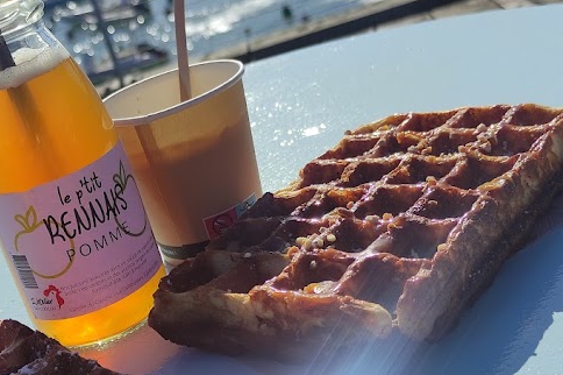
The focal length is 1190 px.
What is the depth value of the spot at (213, 342)? Measure in cm. Reply in plain English. Answer: Depth: 50.2 cm.
Is the glass juice bottle out past 40 cm from the camera? Answer: Yes
What depth does the camera see the bottle label at? Measure in cm. Reply in plain English. Answer: It's roughly 49.3 cm from the lens.
